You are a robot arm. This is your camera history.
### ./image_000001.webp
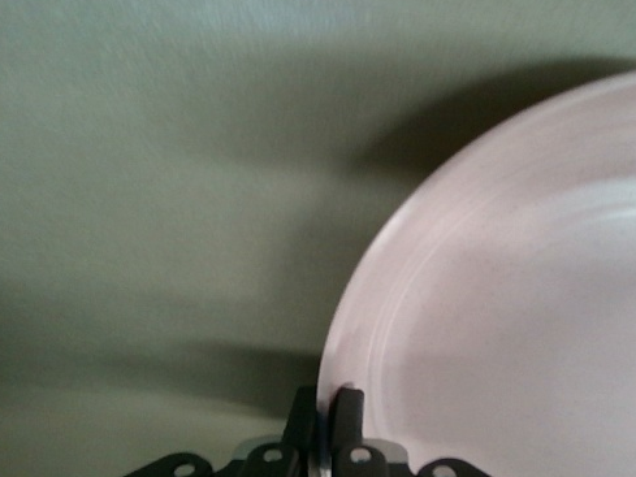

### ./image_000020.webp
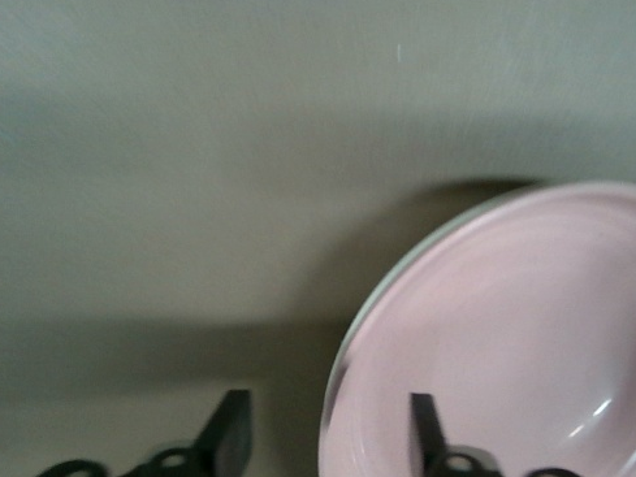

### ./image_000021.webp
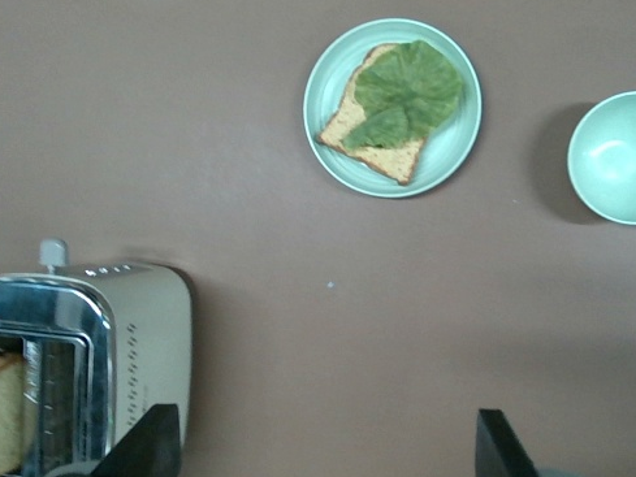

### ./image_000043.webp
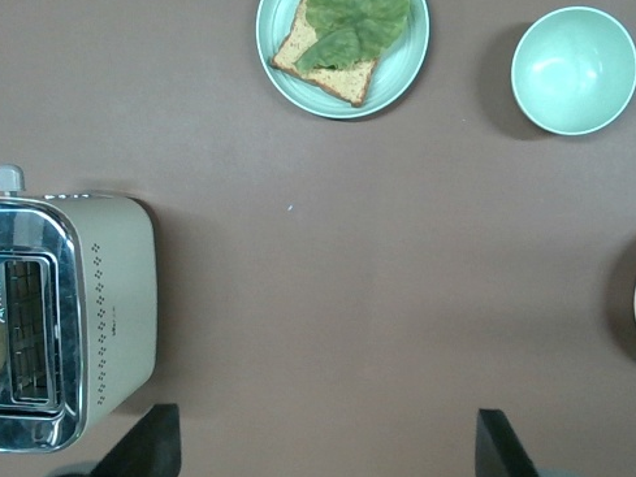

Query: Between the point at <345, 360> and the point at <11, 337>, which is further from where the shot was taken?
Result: the point at <345, 360>
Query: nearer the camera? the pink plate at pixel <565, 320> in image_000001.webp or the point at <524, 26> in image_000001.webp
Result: the point at <524, 26> in image_000001.webp
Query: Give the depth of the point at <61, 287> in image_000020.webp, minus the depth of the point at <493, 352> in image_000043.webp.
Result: -16.4 inches
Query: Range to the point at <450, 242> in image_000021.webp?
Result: around 22.5 inches
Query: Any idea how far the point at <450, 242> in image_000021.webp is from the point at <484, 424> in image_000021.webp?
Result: around 17.8 inches
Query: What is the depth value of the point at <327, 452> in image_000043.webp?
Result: around 25.8 inches
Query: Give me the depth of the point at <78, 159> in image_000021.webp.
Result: around 26.1 inches
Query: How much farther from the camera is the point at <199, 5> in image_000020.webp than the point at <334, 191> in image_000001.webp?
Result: 1.2 inches
